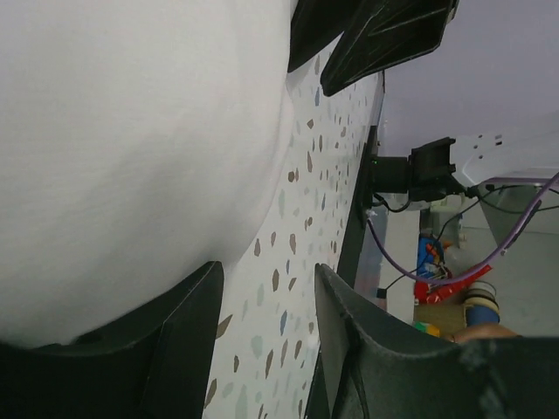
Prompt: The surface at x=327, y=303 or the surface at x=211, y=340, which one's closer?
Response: surface at x=327, y=303

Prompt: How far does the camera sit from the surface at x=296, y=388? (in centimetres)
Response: 29.5

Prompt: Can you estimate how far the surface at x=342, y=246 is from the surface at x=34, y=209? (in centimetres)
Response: 38.1

